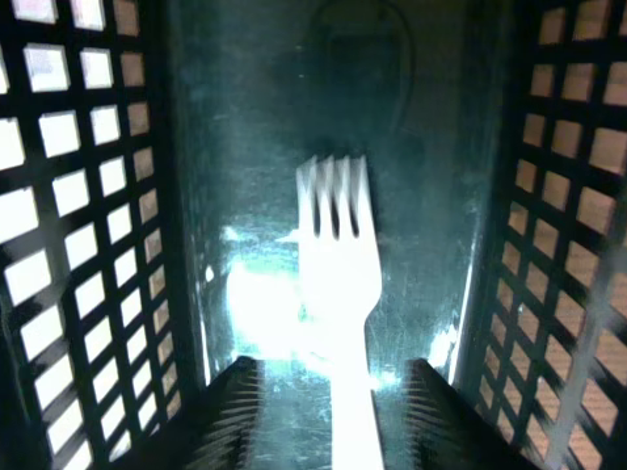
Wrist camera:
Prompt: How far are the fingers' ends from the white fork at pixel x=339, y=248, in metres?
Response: Looks like 0.059 metres.

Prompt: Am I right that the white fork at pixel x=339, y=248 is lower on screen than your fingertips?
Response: No.

